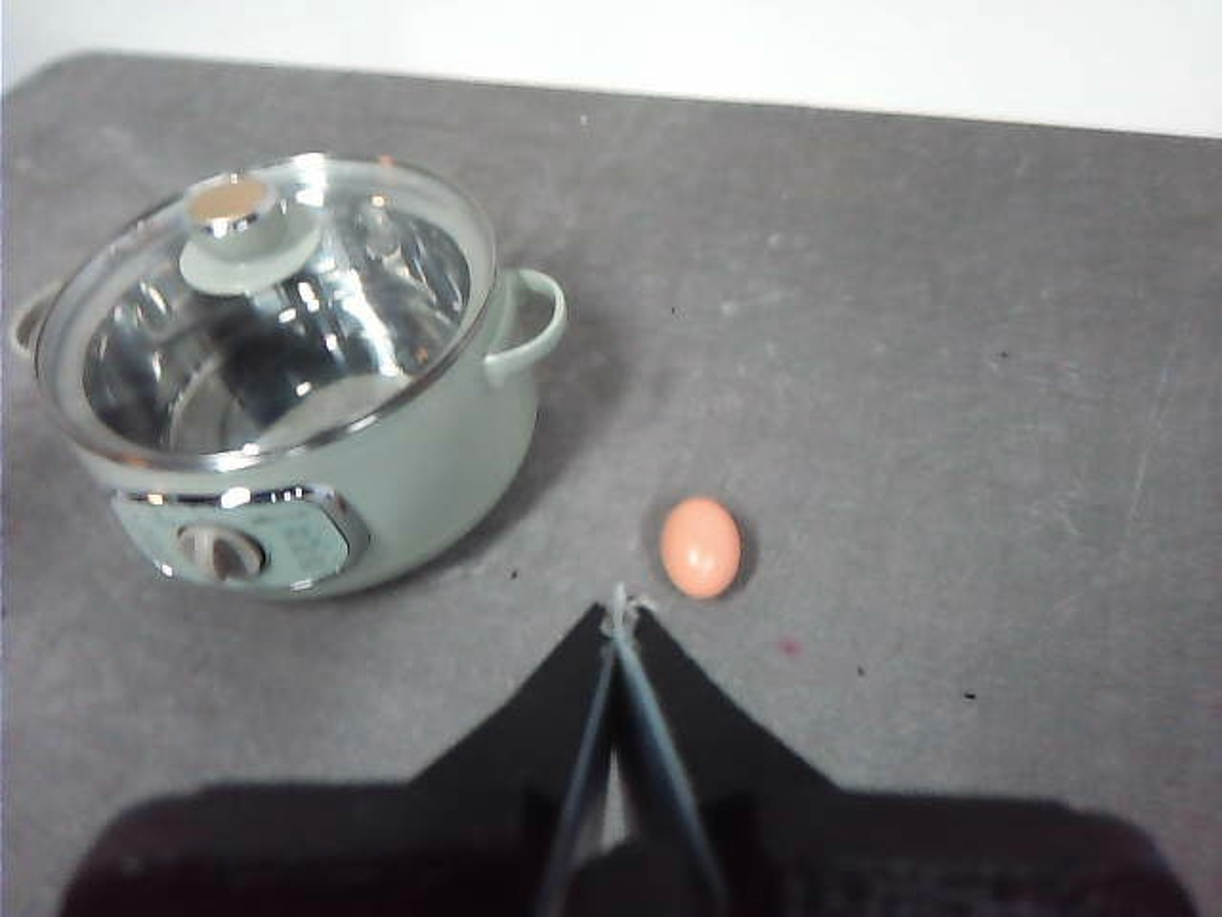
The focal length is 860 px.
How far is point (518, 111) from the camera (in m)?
0.788
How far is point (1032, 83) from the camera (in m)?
0.695
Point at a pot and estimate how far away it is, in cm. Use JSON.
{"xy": [411, 469], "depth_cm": 42.1}
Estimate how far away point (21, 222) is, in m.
0.741
